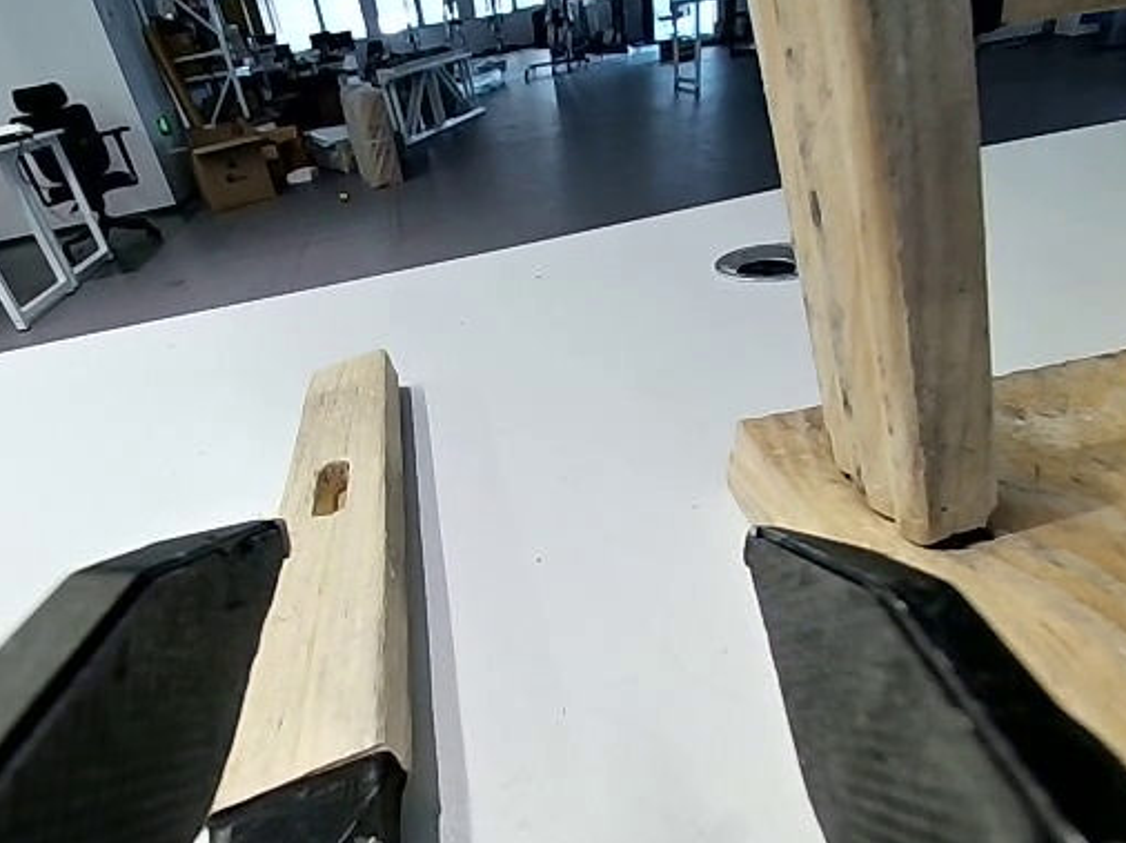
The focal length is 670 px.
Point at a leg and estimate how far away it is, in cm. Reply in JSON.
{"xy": [860, 21], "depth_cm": 9.8}
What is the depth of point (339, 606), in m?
0.167
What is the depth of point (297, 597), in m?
0.173
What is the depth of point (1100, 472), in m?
0.159
